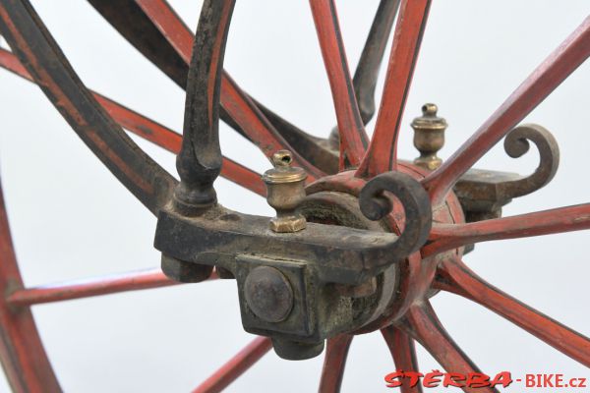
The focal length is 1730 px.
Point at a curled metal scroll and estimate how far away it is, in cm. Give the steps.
Position in the image: (409, 204)
Edges: (378, 176), (423, 244)
Span in pixels = √((423 − 378)² + (244 − 176)²) = 82 px
Actual span ≈ 4.2 cm
Distance = focal length × actual span / span in pixels = 1730 × 4.2 / 82 = 88.6 cm
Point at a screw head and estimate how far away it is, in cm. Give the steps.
Position in the image: (268, 294)
Edges: (256, 267), (280, 320)
Span in pixels = √((280 − 256)² + (320 − 267)²) = 58 px
Actual span ≈ 3.1 cm
Distance = focal length × actual span / span in pixels = 1730 × 3.1 / 58 = 92.5 cm
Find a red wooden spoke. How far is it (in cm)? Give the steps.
Position in the image: (91, 287)
Edges: (7, 299), (213, 273)
Span in pixels = √((213 − 7)² + (299 − 273)²) = 208 px
Actual span ≈ 14.5 cm
Distance = focal length × actual span / span in pixels = 1730 × 14.5 / 208 = 120.6 cm
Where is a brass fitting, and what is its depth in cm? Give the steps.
Position in the image: (285, 193)
Edges: (281, 150), (288, 231)
Span in pixels = √((288 − 281)² + (231 − 150)²) = 81 px
Actual span ≈ 4.3 cm
Distance = focal length × actual span / span in pixels = 1730 × 4.3 / 81 = 91.8 cm
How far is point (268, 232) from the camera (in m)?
0.929
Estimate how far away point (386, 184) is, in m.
0.879
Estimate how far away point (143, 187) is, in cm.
97.0
